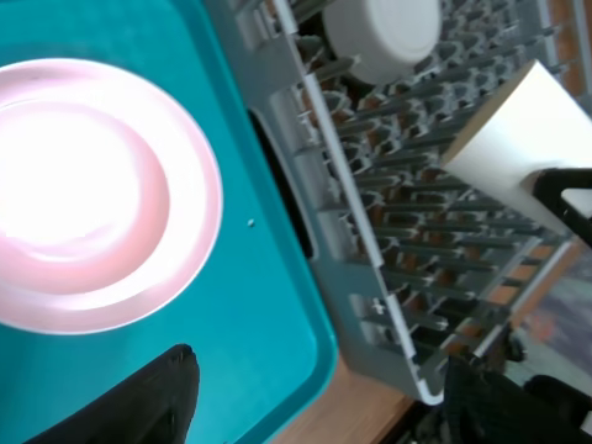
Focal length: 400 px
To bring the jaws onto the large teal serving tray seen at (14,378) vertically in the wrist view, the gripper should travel 14.1 centimeters down.
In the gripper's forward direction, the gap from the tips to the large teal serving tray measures 12.4 centimeters.
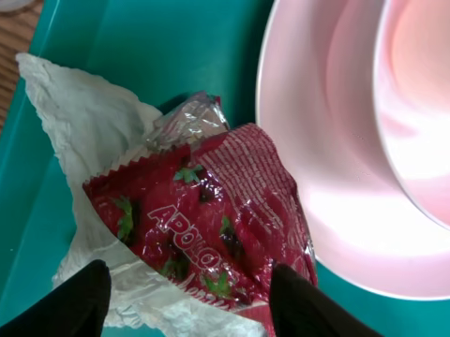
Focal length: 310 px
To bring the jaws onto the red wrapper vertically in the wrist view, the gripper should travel 2.1 centimeters up.
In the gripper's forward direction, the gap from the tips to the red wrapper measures 0.9 centimeters.
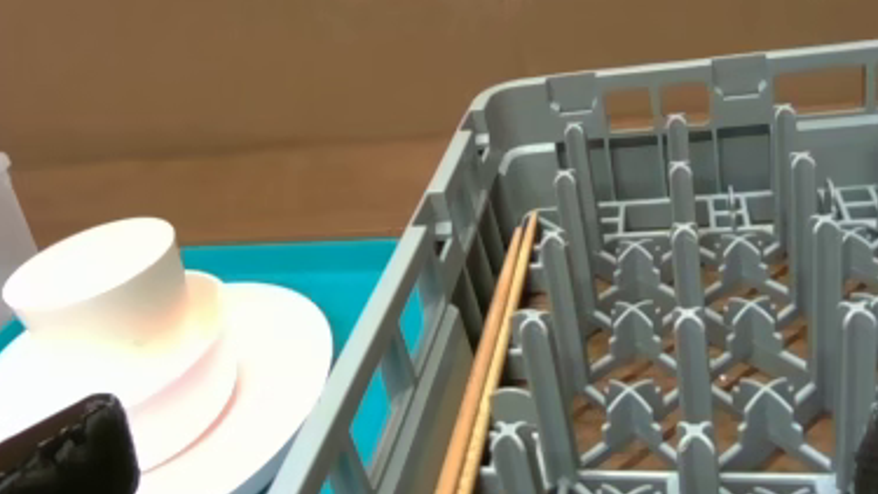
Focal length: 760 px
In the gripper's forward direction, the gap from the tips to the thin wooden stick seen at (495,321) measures 23.4 centimeters.
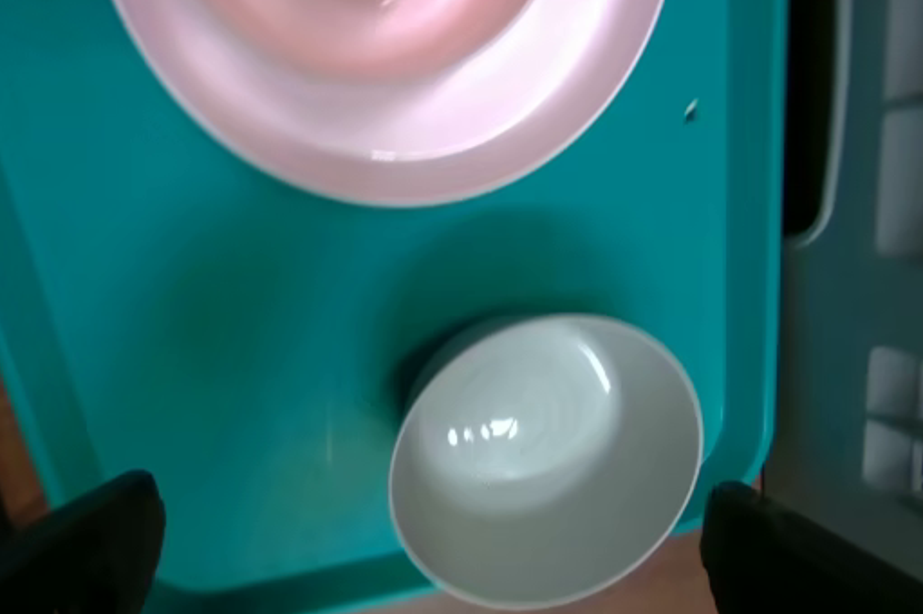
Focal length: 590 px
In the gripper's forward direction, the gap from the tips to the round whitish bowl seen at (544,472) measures 13.4 centimeters.
